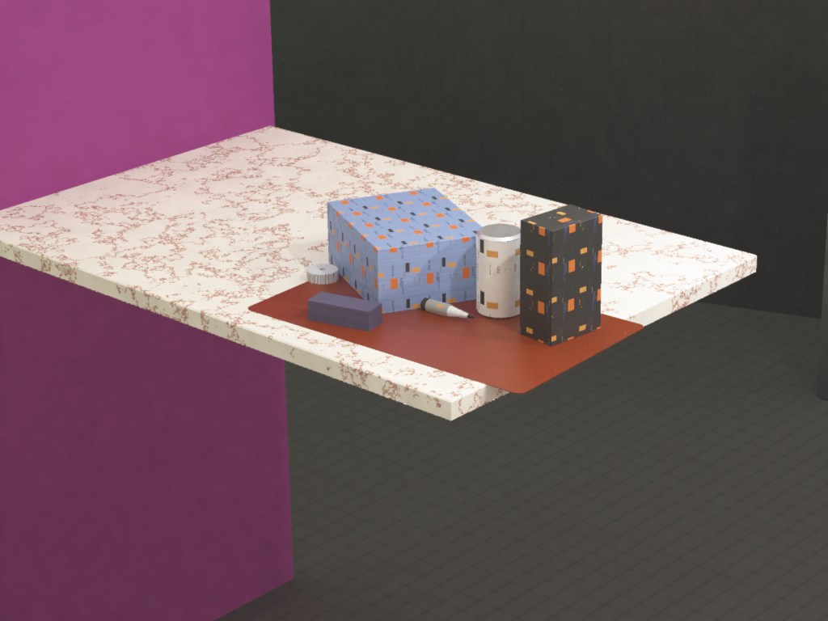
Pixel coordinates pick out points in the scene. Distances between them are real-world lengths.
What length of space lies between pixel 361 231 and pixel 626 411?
6.618ft

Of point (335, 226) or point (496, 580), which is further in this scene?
point (496, 580)

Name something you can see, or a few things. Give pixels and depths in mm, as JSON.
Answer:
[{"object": "gear", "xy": [323, 273], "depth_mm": 3051}, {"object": "block", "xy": [344, 311], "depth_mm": 2890}]

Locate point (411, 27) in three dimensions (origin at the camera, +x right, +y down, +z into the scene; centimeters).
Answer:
(-0.5, -75.5, 555.4)

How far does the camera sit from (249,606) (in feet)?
13.322

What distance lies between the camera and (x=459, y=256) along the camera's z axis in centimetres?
295.2

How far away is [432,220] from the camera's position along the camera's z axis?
3013 mm

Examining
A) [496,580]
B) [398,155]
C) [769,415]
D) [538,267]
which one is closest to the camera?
[538,267]

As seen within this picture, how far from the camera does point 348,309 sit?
113.61 inches

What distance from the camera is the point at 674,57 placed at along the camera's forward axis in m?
5.291

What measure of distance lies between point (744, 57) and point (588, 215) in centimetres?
252.5

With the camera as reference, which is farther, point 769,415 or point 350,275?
point 769,415

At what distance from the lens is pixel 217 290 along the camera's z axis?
9.966 ft

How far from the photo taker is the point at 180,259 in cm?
316.2

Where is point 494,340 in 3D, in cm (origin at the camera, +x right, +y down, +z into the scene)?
(11.0, 4.0, 284.8)

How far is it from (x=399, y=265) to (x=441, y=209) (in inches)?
6.60

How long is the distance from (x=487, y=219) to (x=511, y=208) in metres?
0.066

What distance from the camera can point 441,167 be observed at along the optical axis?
566.7cm
